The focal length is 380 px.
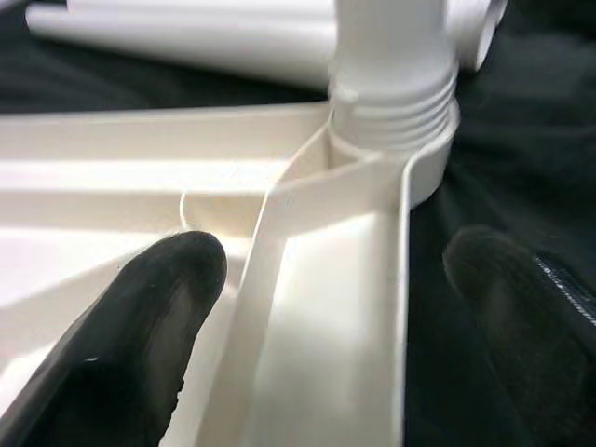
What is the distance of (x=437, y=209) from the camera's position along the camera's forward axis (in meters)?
0.191

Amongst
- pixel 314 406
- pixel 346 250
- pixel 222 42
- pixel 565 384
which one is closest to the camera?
pixel 565 384

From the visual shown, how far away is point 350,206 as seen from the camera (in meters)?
0.194

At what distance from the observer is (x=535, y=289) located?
6.8 centimetres

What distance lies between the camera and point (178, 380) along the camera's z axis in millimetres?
74

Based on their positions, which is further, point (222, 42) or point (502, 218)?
point (222, 42)

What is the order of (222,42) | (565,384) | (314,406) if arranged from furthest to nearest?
1. (222,42)
2. (314,406)
3. (565,384)

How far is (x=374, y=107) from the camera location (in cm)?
16.9

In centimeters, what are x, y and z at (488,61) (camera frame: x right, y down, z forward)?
(12.5, -10.9, 26.1)

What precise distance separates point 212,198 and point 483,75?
0.193 meters

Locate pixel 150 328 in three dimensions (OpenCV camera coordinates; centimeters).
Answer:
(-2.6, 1.8, 6.4)

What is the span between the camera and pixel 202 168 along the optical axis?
0.820 feet

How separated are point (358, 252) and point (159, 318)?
130 mm

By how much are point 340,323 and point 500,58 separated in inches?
8.60

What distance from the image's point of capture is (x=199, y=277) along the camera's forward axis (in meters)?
0.084

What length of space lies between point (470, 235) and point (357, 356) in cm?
8.0

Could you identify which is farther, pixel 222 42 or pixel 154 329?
pixel 222 42

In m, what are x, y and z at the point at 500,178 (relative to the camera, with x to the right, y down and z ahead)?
(0.098, -0.022, 0.192)

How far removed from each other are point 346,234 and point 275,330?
6.0 cm

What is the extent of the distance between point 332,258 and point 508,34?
0.735 feet

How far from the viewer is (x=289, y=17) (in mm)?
266

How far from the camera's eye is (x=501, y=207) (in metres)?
0.180

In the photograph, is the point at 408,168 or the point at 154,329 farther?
the point at 408,168
